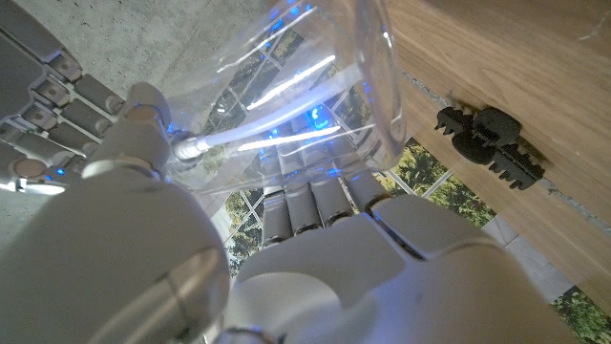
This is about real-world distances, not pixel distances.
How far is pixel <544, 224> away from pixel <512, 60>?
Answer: 28.0 centimeters
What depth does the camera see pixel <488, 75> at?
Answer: Estimated at 18.4 centimeters.
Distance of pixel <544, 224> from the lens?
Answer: Estimated at 30.3 centimeters.
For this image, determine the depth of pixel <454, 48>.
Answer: Maybe 19.2 centimeters.
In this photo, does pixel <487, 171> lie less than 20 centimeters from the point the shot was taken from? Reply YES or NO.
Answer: NO
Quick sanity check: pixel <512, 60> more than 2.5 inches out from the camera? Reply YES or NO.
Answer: YES
